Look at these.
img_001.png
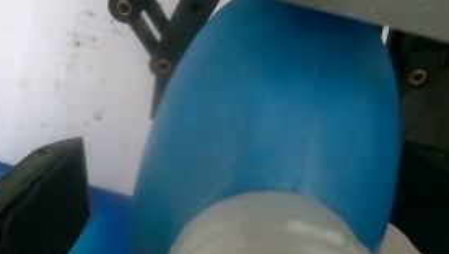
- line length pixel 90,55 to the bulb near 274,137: 32.2 centimetres
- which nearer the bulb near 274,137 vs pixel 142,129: the bulb near 274,137
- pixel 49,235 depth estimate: 7.6 centimetres
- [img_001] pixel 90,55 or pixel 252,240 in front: pixel 252,240
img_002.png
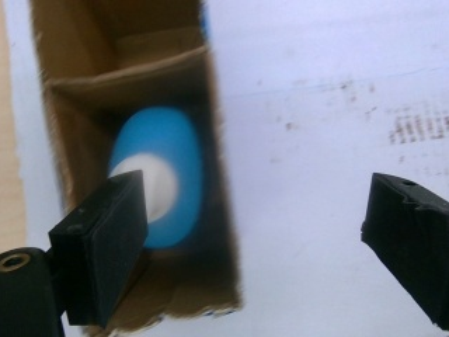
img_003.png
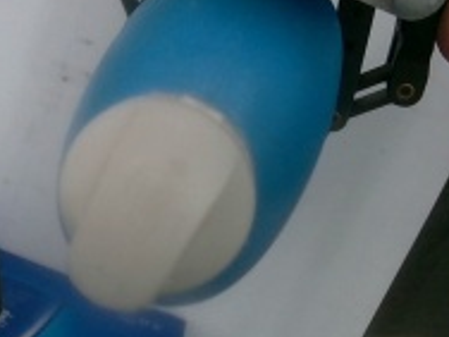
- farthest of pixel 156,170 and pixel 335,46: pixel 335,46
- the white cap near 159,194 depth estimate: 8.2 centimetres
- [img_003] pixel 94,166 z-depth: 8.6 centimetres
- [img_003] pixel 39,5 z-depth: 37.7 centimetres
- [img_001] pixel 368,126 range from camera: 7.5 centimetres
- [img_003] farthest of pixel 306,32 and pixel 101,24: pixel 101,24
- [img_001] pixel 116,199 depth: 37.0 centimetres
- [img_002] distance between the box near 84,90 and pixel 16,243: 26.9 centimetres
